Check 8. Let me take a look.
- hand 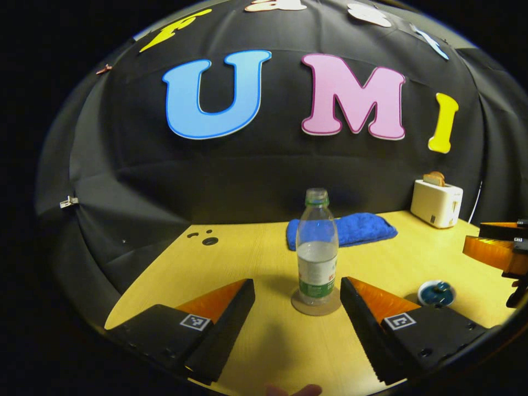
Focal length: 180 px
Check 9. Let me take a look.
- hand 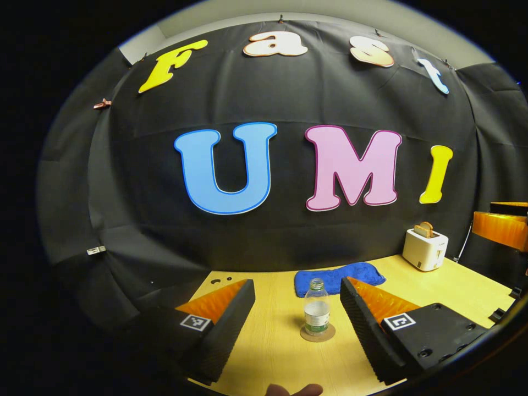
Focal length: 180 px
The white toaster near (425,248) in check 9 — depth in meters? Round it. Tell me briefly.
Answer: It's 0.44 meters away.
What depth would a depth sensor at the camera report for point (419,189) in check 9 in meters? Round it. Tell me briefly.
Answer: I'd say 0.49 meters.
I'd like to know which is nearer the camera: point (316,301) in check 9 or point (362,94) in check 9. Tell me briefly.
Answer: Point (316,301) in check 9 is closer to the camera.
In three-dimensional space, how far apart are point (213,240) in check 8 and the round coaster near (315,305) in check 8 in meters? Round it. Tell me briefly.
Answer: It's about 0.39 meters.
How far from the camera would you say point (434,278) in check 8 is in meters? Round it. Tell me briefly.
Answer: Somewhere near 0.20 meters.
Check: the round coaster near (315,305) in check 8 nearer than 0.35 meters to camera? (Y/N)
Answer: Y
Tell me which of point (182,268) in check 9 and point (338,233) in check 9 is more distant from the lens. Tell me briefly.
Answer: Point (182,268) in check 9 is farther.
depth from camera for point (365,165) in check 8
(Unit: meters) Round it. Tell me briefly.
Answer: Maybe 0.47 meters.
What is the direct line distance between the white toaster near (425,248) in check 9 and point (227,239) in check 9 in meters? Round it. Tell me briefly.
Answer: 0.77 meters or so.
